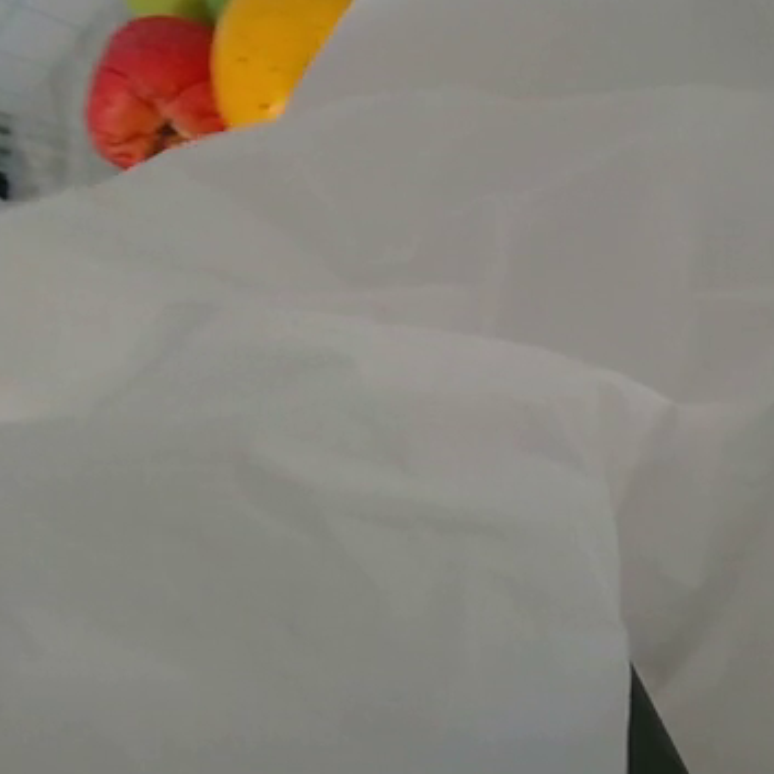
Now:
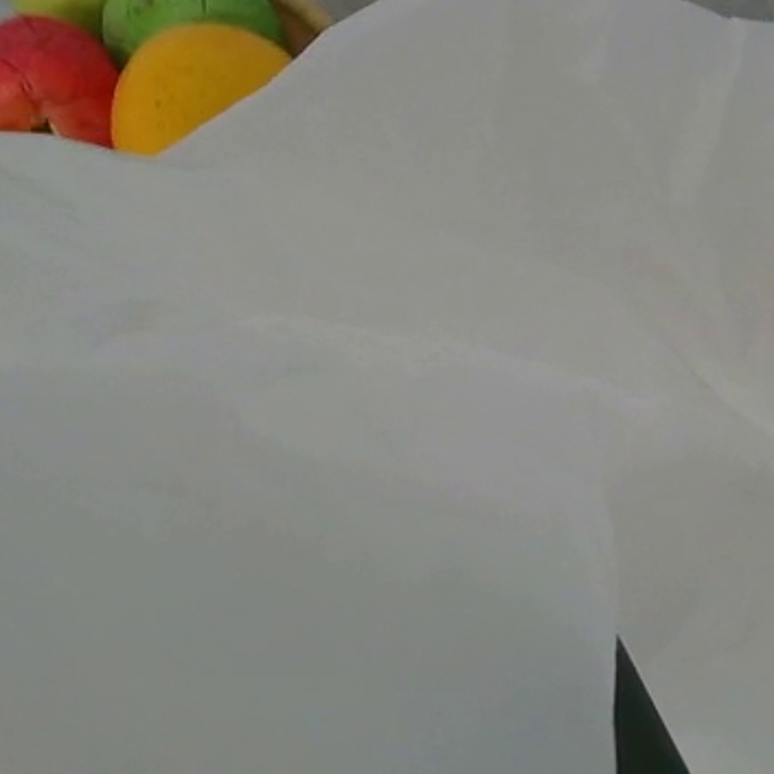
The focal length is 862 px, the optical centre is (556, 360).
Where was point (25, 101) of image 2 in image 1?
[140, 105]
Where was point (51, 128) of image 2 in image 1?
[172, 127]
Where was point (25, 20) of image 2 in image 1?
[131, 24]
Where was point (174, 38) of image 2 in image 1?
out of view
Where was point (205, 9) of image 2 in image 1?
out of view
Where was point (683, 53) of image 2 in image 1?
out of view
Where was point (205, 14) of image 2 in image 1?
out of view
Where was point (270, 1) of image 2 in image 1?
out of view
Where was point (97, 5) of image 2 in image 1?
out of view
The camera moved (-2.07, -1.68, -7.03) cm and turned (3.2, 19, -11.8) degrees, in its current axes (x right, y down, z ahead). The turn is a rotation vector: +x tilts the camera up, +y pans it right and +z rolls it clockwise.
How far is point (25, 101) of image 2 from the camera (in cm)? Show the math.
In image 1: (140, 105)
Lens distortion: too large to triangulate
Estimated depth: about 31.5 cm
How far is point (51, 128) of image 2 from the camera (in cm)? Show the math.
In image 1: (172, 127)
Lens distortion: small
With the camera's turn undone = (172, 127) rotated by (-3.2, -19, 11.8) degrees = (-162, 9)
Shift in x = -162 - 51 = -213 px
Pixels from centre = -162 - 556 = -718 px
Depth = (focal length * move right - pixels from centre * move ahead) / shift = (862 * (-2.07) - (-718) * (-7.03)) / (-213) = (-1784.34 - 5047.54) / (-213) = -6831.88 / (-213) = 32.1 cm
